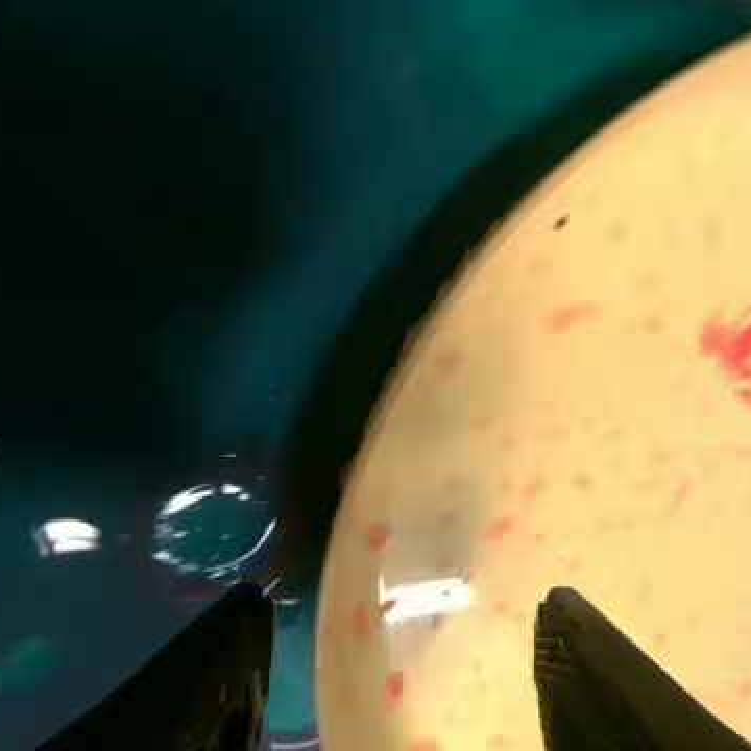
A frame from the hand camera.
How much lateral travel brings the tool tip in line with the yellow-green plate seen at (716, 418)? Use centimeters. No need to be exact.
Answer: right 6 centimeters
